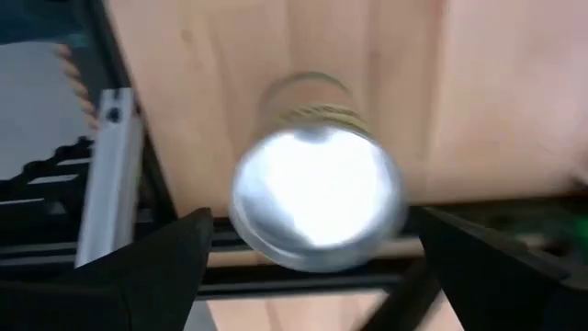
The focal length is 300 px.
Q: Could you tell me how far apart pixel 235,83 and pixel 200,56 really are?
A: Around 2.6 centimeters.
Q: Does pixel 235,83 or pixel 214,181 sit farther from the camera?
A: Pixel 214,181.
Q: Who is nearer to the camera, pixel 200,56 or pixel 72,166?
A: Pixel 200,56.
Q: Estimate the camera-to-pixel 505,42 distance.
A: Around 17.8 centimeters.
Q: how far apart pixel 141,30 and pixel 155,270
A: Around 16.4 centimeters.
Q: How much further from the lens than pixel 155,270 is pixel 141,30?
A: Around 10.9 centimeters.
